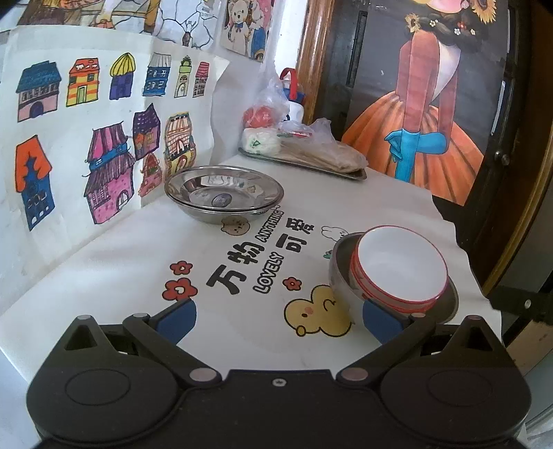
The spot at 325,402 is 11.5cm above the table.
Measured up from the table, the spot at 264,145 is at 3.8cm.
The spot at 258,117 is 9.2cm above the table.
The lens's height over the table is 17.0cm.
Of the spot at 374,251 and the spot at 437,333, the spot at 437,333 is higher.
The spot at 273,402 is 11.3cm above the table.
